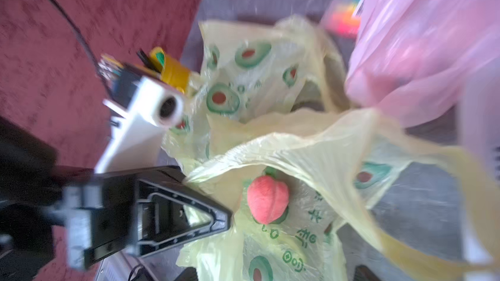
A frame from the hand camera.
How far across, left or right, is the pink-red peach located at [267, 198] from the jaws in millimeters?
Left: 9mm
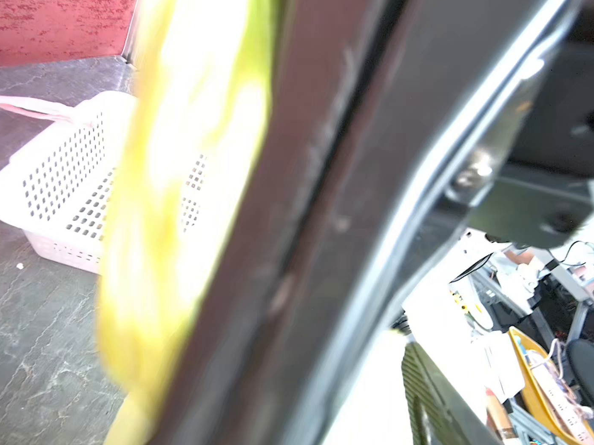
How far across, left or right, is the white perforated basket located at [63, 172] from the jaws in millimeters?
Left: 325mm
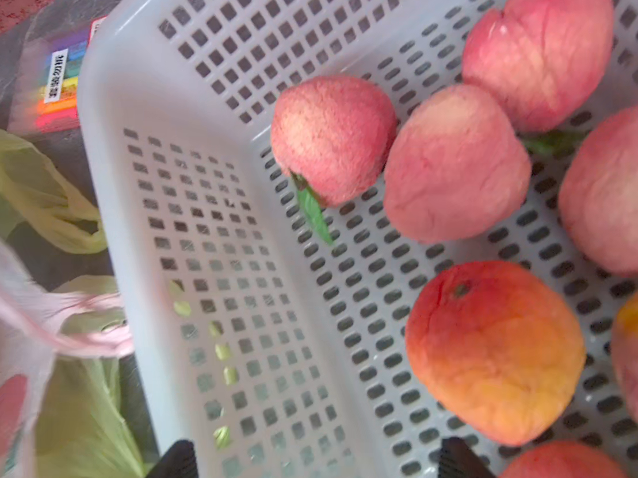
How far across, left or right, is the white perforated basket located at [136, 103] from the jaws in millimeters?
Left: 95mm
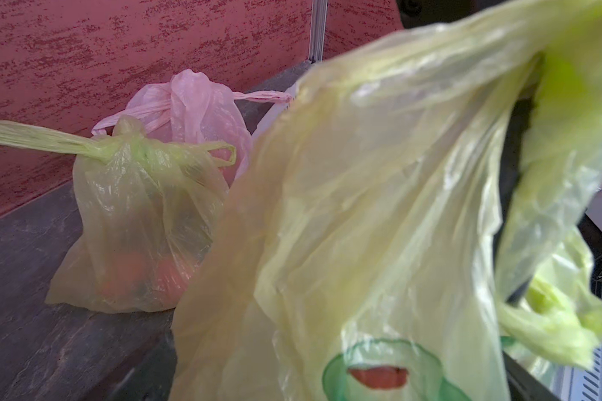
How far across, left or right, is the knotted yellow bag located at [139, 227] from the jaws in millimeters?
Left: 198mm
